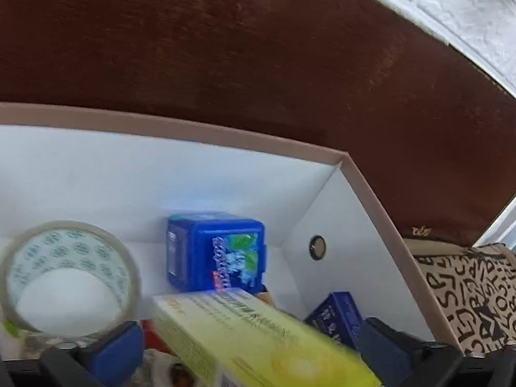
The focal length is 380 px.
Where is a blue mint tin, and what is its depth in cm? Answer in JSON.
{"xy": [215, 252], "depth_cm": 24.4}
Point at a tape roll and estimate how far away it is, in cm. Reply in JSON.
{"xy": [68, 274], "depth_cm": 24.7}
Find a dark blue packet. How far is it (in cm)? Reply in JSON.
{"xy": [334, 319], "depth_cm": 26.9}
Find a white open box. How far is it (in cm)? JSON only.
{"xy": [115, 172], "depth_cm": 23.3}
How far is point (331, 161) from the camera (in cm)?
28.8
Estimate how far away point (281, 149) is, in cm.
26.6
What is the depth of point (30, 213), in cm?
23.0
